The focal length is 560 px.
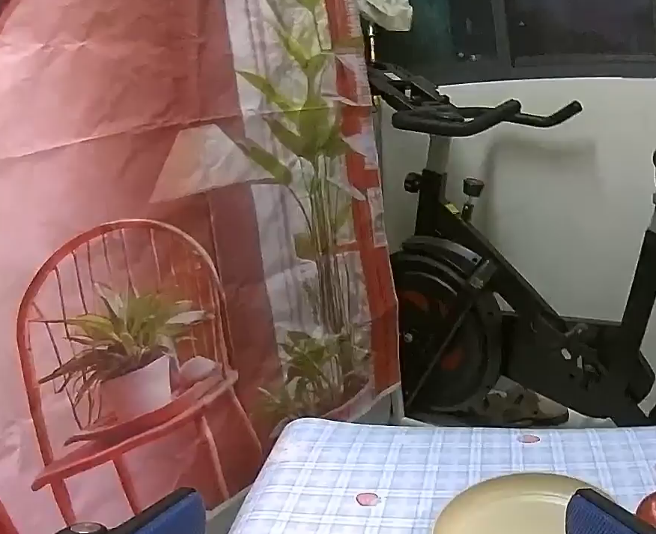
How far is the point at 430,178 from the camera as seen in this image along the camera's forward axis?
1361 mm

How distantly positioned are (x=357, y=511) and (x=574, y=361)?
2.806 feet

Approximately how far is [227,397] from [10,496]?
0.46 m

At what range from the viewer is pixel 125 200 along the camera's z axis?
0.87 metres

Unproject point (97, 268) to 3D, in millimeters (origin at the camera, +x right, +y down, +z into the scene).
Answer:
(-369, -8, 843)

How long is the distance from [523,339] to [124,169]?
0.99 m

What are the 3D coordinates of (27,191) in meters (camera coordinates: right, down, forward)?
(-0.450, -0.128, 0.747)

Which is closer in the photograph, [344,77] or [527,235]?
[344,77]

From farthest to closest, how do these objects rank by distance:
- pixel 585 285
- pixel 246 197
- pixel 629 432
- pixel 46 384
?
pixel 585 285 → pixel 246 197 → pixel 46 384 → pixel 629 432

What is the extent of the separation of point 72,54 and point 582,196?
4.054ft

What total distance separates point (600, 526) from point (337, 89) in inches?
46.88

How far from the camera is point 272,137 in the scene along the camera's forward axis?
108.5cm

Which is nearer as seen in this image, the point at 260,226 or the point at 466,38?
the point at 260,226

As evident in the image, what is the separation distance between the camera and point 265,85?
1.06 meters

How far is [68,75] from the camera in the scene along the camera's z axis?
770 mm

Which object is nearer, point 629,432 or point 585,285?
point 629,432

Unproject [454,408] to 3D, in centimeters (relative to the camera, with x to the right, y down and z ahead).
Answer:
(35.0, 38.9, 148.8)

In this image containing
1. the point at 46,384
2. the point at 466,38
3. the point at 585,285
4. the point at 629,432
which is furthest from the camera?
the point at 466,38

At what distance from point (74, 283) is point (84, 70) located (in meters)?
0.34

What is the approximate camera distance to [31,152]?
74.6cm

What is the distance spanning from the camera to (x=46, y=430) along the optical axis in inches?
30.79

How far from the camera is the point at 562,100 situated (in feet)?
4.38

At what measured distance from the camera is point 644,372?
1.13 m
